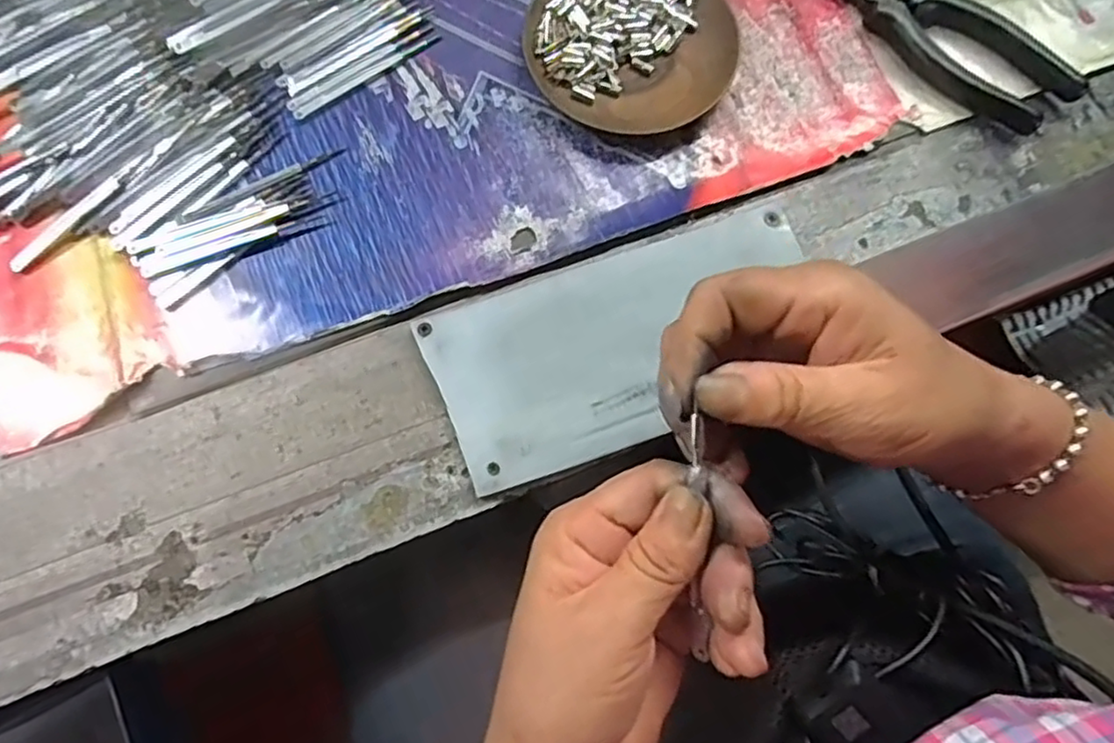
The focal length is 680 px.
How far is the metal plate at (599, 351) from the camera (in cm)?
34.0
